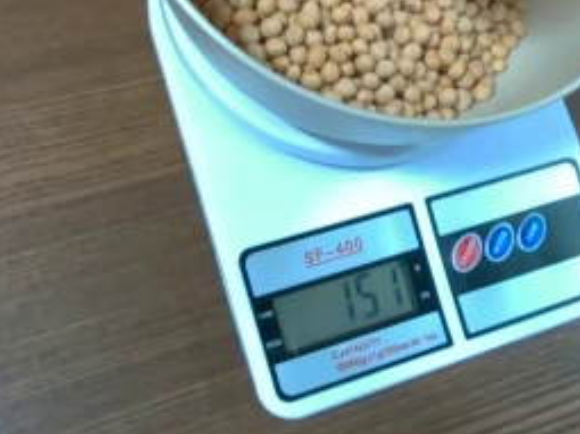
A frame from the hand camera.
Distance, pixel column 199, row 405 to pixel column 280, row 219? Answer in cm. 7.3
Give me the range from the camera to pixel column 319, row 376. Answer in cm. 26.1
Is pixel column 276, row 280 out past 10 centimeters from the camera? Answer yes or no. yes
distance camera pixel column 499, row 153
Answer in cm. 28.2
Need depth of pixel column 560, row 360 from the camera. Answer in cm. 29.0
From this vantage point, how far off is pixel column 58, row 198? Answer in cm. 27.9
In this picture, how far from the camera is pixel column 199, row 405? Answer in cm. 26.8
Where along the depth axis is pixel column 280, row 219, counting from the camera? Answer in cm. 26.5
